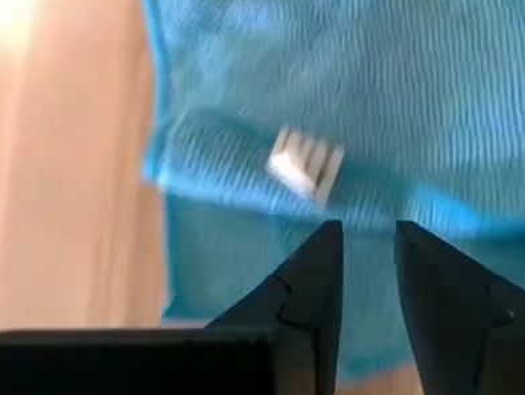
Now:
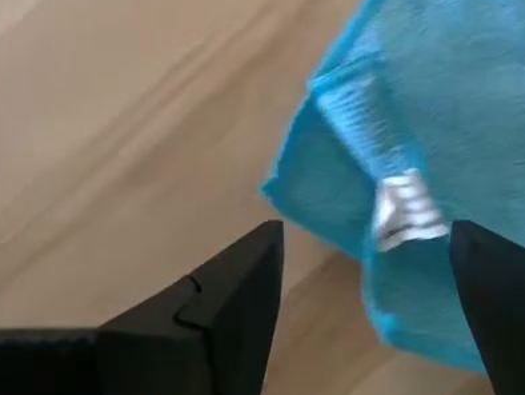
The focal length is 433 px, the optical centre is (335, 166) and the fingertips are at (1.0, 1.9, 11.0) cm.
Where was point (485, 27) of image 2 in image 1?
[256, 44]
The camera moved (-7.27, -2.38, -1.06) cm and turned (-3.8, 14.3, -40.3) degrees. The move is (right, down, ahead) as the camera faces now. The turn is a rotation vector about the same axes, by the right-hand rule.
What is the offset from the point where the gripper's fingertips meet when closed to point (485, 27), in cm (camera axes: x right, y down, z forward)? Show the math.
Same point in image 1: (256, 44)
Lens distortion: small
With the camera's turn undone = (256, 44) rotated by (3.8, -14.3, 40.3) degrees = (262, -55)
Parallax in x = 262 - 485 = -223 px
Pixels from centre = 262 - 335 = -73 px
Depth = (focal length * move right - pixels from centre * move ahead) / parallax = (433 * (-7.27) - (-73) * (-1.06)) / (-223) = (-3147.91 - 77.38) / (-223) = -3225.29 / (-223) = 14.5 cm
Right of the camera = (x - centre x) * depth / focal length = (485 - 335) * 14.5 / 433 = 5.0 cm
Down from the camera = (y - centre y) * depth / focal length = (27 - 166) * 14.5 / 433 = -4.7 cm
Offset = (right, down, depth) - fingertips = (5.0, -4.7, 14.5) - (1.0, 1.9, 11.0) = (4.0, -6.6, 3.5) cm
Between the fingers? no
